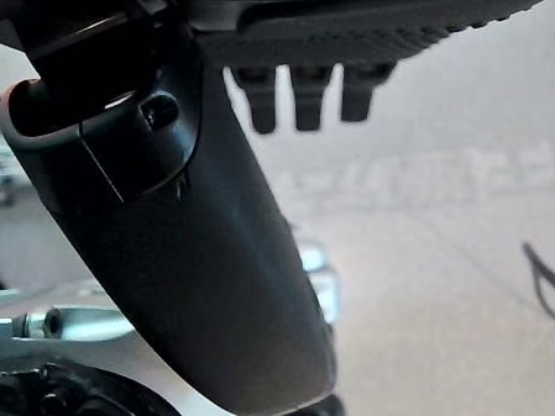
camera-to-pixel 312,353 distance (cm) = 9
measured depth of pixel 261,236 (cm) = 7
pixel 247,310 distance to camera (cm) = 8
